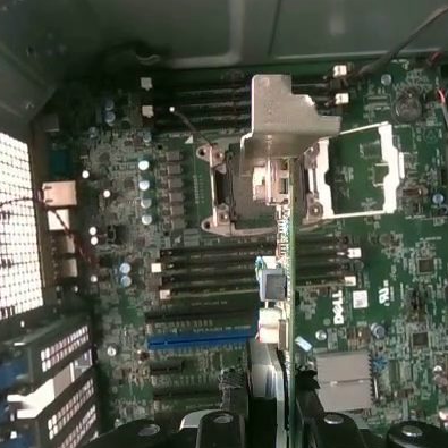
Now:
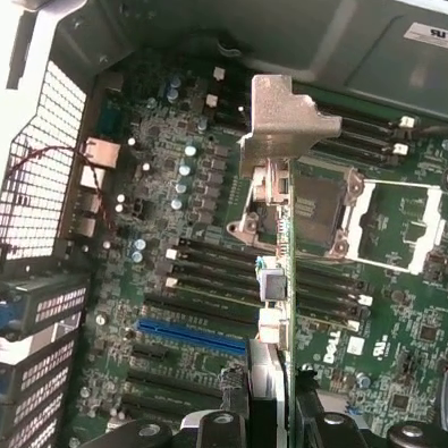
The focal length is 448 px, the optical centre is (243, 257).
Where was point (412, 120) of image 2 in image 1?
[344, 67]
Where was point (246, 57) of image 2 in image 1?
[167, 59]
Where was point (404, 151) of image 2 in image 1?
[345, 99]
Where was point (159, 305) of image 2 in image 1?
[161, 319]
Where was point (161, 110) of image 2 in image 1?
[104, 135]
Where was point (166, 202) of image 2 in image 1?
[136, 221]
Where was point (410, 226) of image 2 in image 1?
[375, 169]
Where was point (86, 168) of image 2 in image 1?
[49, 213]
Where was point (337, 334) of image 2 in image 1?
[339, 293]
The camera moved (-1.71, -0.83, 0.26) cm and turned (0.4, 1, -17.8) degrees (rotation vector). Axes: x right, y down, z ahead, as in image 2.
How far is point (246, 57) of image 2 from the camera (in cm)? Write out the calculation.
In image 1: (167, 59)
Lens distortion: small
Without the rotation = (167, 59) rotated by (-0.4, -1, 17.8) degrees = (223, 47)
Disparity in x = 223 - 246 = -23 px
Pixels from centre = 223 - 243 = -20 px
Depth = (focal length · move right - pixels from centre · move ahead) / disparity = (448 · (-1.71) - (-20) · 0.26) / (-23) = (-766.08 - (-5.2)) / (-23) = -760.88 / (-23) = 33.1 cm
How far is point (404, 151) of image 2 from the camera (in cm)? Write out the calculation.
In image 1: (345, 99)
Lens distortion: small
Without the rotation = (345, 99) rotated by (-0.4, -1, 17.8) degrees = (379, 140)
Disparity in x = 379 - 404 = -25 px
Pixels from centre = 379 - 243 = 136 px
Depth = (focal length · move right - pixels from centre · move ahead) / disparity = (448 · (-1.71) - 136 · 0.26) / (-25) = (-766.08 - 35.36) / (-25) = -801.44 / (-25) = 32.1 cm
